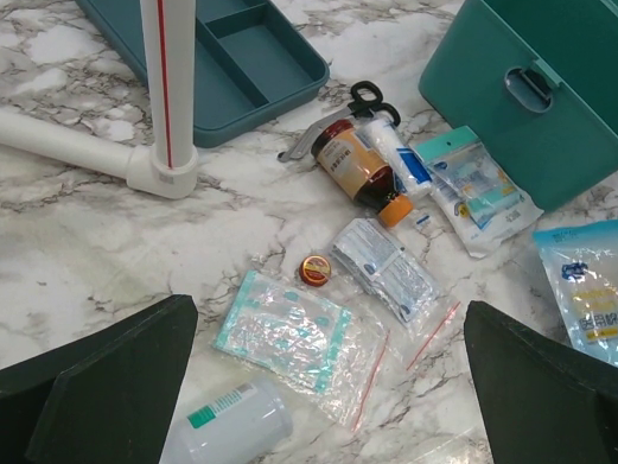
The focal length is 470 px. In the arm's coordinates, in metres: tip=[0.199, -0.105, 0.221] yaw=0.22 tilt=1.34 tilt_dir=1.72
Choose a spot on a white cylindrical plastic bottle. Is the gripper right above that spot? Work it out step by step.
White cylindrical plastic bottle: at (217, 432)
Where the gripper would land: (251, 395)
Gap right in the image ≈ -0.018 m
Gap up in the image ≈ -0.023 m
Image right, in the arm's axes = (cos(yaw), sin(yaw)) = (cos(0.22), sin(0.22)) = (0.976, 0.218)
Image up, in the arm's axes = (-sin(yaw), cos(yaw)) = (-0.218, 0.976)
Move = gap right × image right + gap up × image up = -0.018 × (0.976, 0.218) + (-0.023) × (-0.218, 0.976) = (-0.013, -0.026) m
Target = tip + move = (0.199, -0.105) + (-0.013, -0.026) = (0.186, -0.131) m
Distance to move = √((-0.013)² + (-0.026)²) = 0.029 m
Lined up (within 0.02 m)? 0.029 ≥ 0.02, so no
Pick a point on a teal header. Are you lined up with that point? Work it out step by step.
Teal header: at (447, 144)
Where the gripper would land: (251, 395)
Gap right in the image ≈ 0.173 m
Gap up in the image ≈ 0.252 m
Image right, in the arm's axes = (cos(yaw), sin(yaw)) = (cos(0.22), sin(0.22)) = (0.976, 0.218)
Image up, in the arm's axes = (-sin(yaw), cos(yaw)) = (-0.218, 0.976)
Move = gap right × image right + gap up × image up = 0.173 × (0.976, 0.218) + 0.252 × (-0.218, 0.976) = (0.114, 0.284) m
Target = tip + move = (0.199, -0.105) + (0.114, 0.284) = (0.313, 0.179) m
Distance to move = √(0.114² + 0.284²) = 0.306 m
Lined up (within 0.02 m)? 0.306 ≥ 0.02, so no
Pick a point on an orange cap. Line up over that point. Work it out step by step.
Orange cap: at (395, 210)
Where the gripper would land: (251, 395)
Gap right in the image ≈ 0.110 m
Gap up in the image ≈ 0.160 m
Image right, in the arm's axes = (cos(yaw), sin(yaw)) = (cos(0.22), sin(0.22)) = (0.976, 0.218)
Image up, in the arm's axes = (-sin(yaw), cos(yaw)) = (-0.218, 0.976)
Move = gap right × image right + gap up × image up = 0.110 × (0.976, 0.218) + 0.160 × (-0.218, 0.976) = (0.072, 0.180) m
Target = tip + move = (0.199, -0.105) + (0.072, 0.180) = (0.271, 0.075) m
Distance to move = √(0.072² + 0.180²) = 0.194 m
Lined up already (within 0.02 m)? 0.194 ≥ 0.02, so no
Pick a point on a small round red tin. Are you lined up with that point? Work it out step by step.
Small round red tin: at (314, 269)
Where the gripper would land: (251, 395)
Gap right in the image ≈ 0.047 m
Gap up in the image ≈ 0.107 m
Image right, in the arm's axes = (cos(yaw), sin(yaw)) = (cos(0.22), sin(0.22)) = (0.976, 0.218)
Image up, in the arm's axes = (-sin(yaw), cos(yaw)) = (-0.218, 0.976)
Move = gap right × image right + gap up × image up = 0.047 × (0.976, 0.218) + 0.107 × (-0.218, 0.976) = (0.023, 0.115) m
Target = tip + move = (0.199, -0.105) + (0.023, 0.115) = (0.222, 0.010) m
Distance to move = √(0.023² + 0.115²) = 0.117 m
Lined up (within 0.02 m)? 0.117 ≥ 0.02, so no
